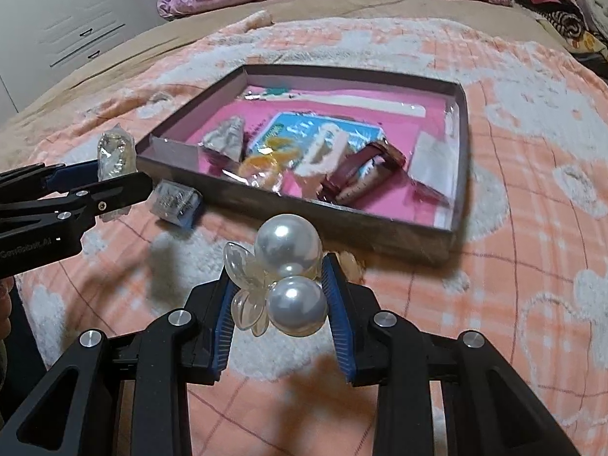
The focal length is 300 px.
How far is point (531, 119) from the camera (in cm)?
27.5
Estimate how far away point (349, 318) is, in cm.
7.5
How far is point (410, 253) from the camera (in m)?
0.181
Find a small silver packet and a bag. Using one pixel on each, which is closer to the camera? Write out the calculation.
Small silver packet: at (177, 202), depth ≈ 24.2 cm
Bag: at (116, 154), depth ≈ 18.1 cm
Comparison: 18.1 < 24.2
Closer to the camera: bag
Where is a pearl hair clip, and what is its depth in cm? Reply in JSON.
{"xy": [284, 276], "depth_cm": 10.0}
